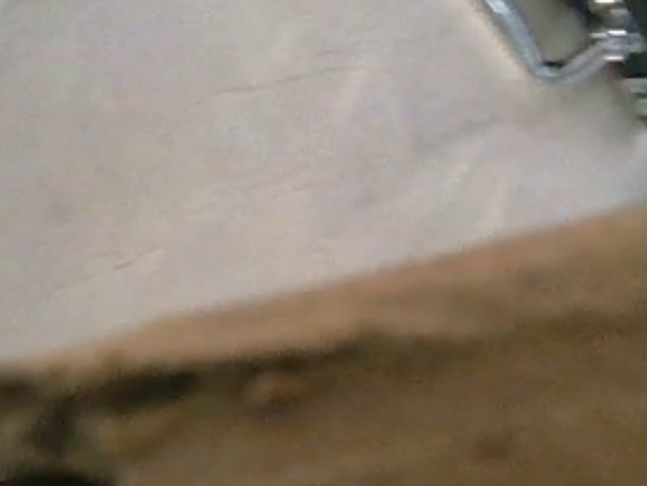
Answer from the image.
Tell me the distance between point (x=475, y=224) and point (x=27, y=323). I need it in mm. 200 mm
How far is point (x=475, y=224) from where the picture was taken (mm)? 392 mm
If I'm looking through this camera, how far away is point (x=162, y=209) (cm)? 28.7 cm
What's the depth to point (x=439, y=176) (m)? 0.374 m
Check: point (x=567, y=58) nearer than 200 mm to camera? nope
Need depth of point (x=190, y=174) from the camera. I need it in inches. 11.5 in
